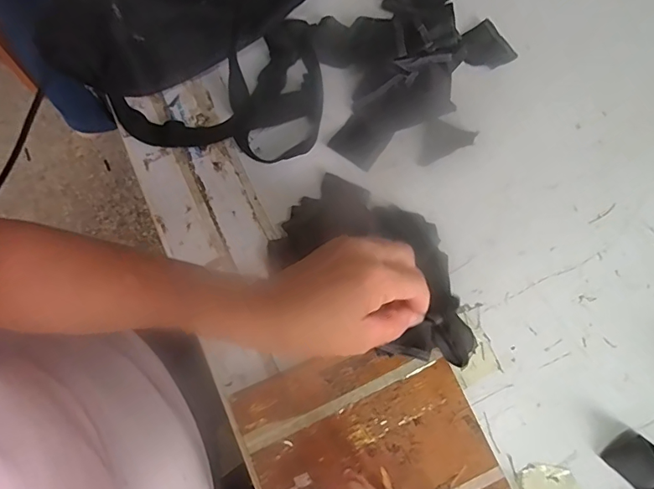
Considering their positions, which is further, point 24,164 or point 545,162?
point 24,164

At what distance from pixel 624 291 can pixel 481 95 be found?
9.03 inches

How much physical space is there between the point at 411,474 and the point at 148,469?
19.9 centimetres

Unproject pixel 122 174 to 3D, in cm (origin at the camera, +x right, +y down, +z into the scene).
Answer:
(-57.7, -19.8, 133.1)

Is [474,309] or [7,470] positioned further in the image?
[474,309]

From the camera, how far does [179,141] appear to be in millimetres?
441

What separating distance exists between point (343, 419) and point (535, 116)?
348mm

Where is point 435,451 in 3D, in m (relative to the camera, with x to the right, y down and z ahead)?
(0.087, 0.166, 0.378)

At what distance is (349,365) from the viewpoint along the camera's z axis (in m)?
0.393

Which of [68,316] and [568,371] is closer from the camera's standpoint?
[68,316]

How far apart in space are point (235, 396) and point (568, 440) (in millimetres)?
281

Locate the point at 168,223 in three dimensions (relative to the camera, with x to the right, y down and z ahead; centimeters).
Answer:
(-14.8, -2.0, 44.0)

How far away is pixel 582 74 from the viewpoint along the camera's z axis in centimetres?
50.1

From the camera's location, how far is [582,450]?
39.2 cm

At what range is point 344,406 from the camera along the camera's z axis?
38.5cm

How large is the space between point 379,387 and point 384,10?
385 mm

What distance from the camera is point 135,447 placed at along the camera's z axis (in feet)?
1.101

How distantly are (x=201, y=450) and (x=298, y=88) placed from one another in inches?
13.68

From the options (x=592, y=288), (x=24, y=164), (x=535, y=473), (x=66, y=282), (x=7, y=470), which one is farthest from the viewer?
(x=24, y=164)

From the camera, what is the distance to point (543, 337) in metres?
0.416

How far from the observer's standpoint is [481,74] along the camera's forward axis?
482mm

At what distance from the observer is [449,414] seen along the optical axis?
1.265 ft

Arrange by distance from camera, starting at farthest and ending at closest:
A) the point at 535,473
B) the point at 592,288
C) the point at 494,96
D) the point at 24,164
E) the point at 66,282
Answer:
the point at 24,164 → the point at 494,96 → the point at 592,288 → the point at 535,473 → the point at 66,282
